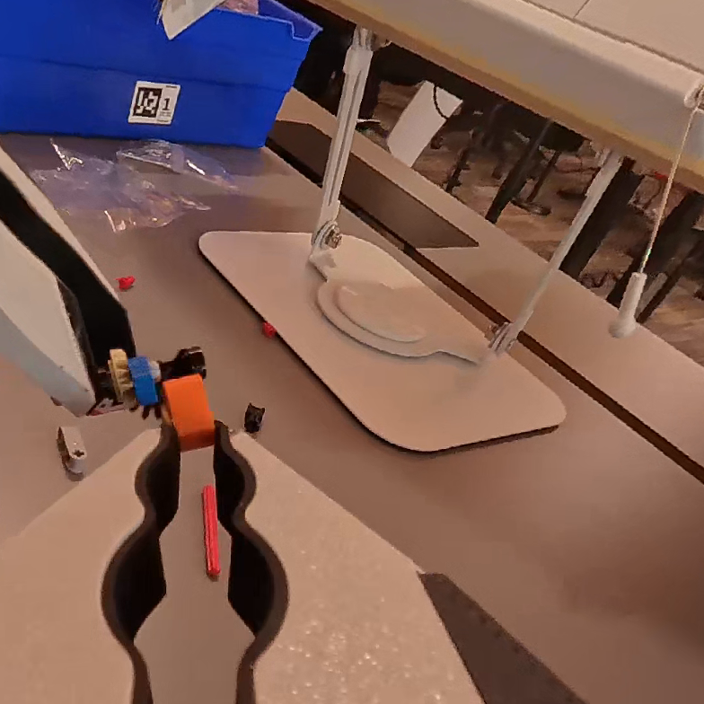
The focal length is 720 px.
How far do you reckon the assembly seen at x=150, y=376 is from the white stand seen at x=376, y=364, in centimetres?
~30.2 centimetres
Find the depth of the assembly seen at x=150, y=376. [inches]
~5.8 inches
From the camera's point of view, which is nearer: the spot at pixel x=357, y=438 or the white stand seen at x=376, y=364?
The spot at pixel x=357, y=438
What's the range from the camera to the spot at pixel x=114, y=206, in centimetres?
~47.4 centimetres
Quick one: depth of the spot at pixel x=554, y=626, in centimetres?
~31.8 centimetres
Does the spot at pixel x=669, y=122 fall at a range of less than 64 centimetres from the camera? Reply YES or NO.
YES
